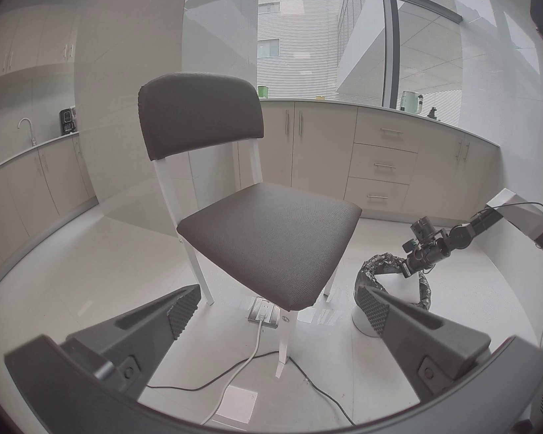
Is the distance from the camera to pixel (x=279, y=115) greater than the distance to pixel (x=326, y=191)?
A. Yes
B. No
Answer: B
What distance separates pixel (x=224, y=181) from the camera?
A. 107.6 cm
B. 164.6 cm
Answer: A
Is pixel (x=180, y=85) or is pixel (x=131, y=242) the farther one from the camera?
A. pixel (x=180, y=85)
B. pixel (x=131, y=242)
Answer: B
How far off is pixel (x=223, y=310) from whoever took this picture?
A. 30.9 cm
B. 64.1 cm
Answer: B
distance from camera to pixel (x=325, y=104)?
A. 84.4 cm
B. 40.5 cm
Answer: A
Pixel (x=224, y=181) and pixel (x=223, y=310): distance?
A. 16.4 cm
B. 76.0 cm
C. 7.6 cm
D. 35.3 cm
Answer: B
